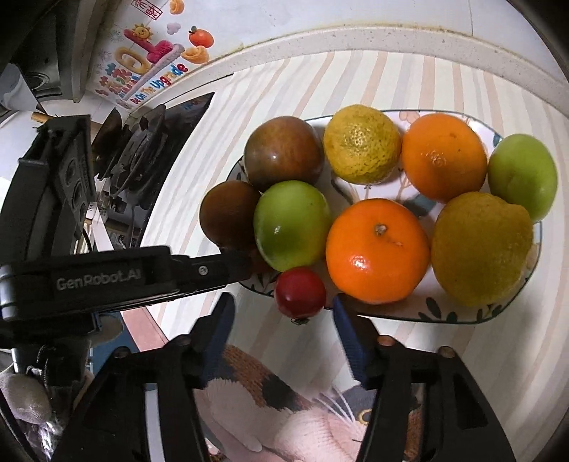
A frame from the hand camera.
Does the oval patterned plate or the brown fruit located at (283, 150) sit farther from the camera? brown fruit
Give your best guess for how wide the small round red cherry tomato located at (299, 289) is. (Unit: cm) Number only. 3.0
